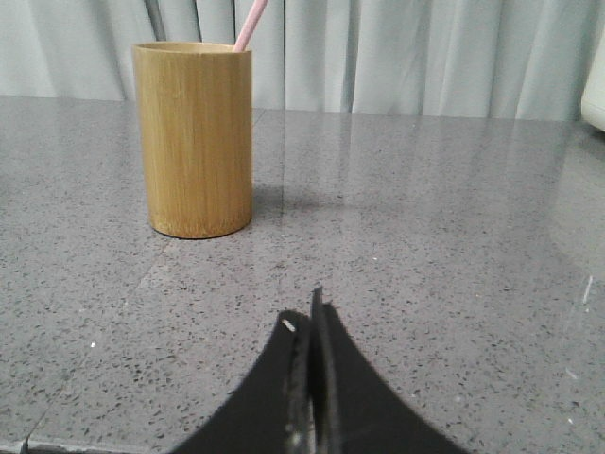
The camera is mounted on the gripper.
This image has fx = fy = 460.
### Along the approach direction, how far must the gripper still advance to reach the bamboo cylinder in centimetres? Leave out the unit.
21.3

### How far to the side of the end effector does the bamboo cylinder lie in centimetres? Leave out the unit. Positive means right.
-7.5

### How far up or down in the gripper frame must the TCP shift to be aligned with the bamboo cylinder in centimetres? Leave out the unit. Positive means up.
+1.0

